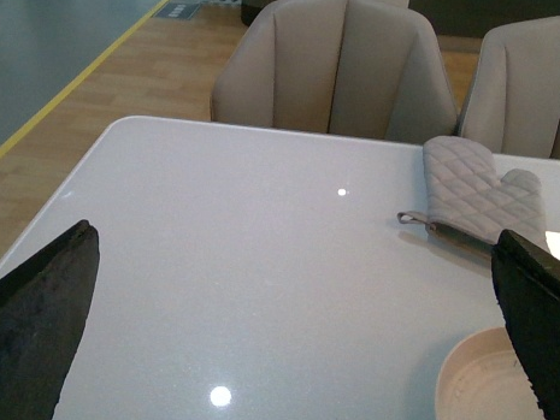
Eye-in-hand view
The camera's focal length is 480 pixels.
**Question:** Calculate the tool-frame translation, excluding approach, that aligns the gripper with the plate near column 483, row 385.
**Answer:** 20.2 centimeters to the right, 33.4 centimeters down

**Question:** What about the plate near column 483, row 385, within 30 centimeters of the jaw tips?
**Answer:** No

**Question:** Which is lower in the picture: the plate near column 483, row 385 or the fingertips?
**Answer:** The plate near column 483, row 385

